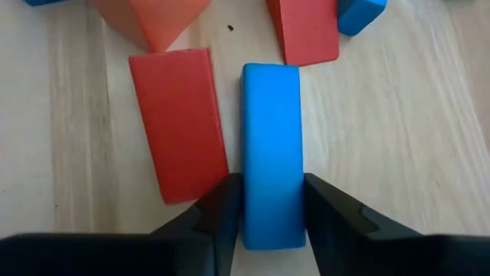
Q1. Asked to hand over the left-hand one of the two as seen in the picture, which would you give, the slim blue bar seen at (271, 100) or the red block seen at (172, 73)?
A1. The red block

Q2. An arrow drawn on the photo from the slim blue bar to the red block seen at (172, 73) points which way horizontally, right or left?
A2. Left

